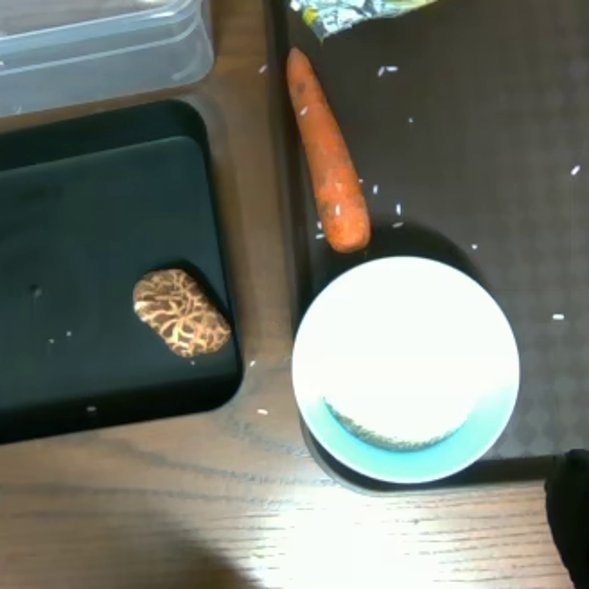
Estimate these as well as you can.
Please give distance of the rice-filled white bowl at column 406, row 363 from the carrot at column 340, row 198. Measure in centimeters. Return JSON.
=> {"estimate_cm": 10.5}
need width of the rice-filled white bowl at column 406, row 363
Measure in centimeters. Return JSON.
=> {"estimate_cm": 11.9}
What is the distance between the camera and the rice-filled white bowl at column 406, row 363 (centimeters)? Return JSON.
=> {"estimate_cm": 34.5}
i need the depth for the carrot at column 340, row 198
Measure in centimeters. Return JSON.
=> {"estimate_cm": 34.3}
